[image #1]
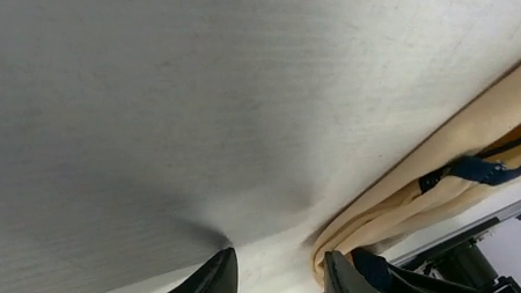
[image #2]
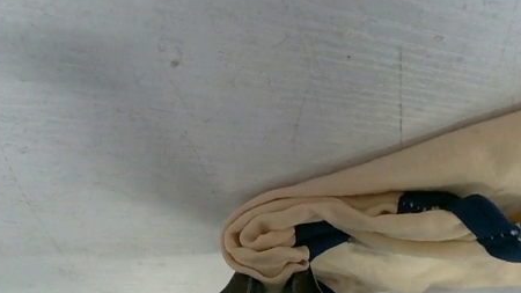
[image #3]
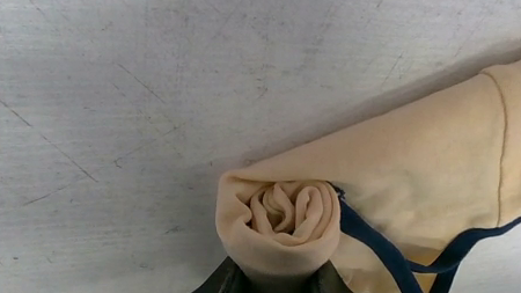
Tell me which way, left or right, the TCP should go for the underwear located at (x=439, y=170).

right

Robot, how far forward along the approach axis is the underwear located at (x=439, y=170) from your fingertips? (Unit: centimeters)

1.8 cm

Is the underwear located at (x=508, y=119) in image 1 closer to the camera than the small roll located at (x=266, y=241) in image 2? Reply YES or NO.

NO

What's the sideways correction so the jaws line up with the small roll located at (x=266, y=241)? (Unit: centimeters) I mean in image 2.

0.4 cm left

